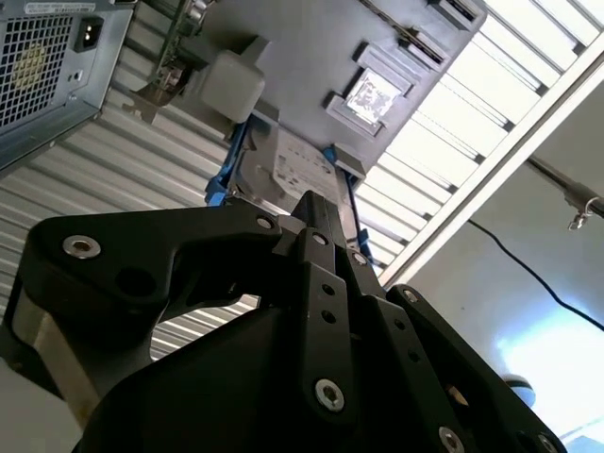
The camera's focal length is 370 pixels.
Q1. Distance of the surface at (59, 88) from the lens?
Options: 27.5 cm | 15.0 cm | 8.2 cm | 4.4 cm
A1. 27.5 cm

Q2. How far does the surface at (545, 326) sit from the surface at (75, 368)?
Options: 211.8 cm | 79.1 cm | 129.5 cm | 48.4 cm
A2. 211.8 cm

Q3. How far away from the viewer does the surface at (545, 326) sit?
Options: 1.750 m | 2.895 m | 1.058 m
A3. 1.750 m

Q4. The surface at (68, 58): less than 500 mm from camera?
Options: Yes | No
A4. Yes

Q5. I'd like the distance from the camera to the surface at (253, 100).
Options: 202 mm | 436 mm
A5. 202 mm

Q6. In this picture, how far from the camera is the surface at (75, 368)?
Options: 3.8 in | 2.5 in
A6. 2.5 in

